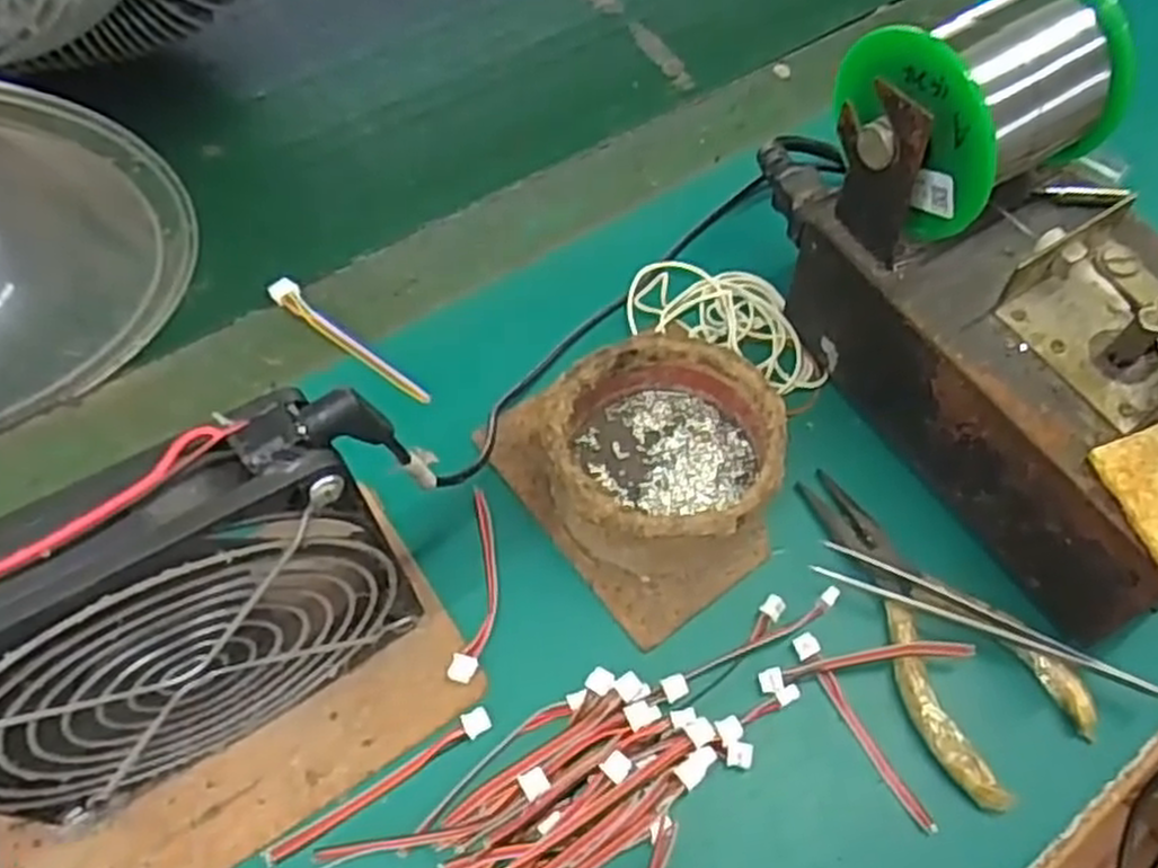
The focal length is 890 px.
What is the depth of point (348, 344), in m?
0.359
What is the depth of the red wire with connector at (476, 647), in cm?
32.0
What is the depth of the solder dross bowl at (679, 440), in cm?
33.0
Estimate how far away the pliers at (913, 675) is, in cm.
32.9
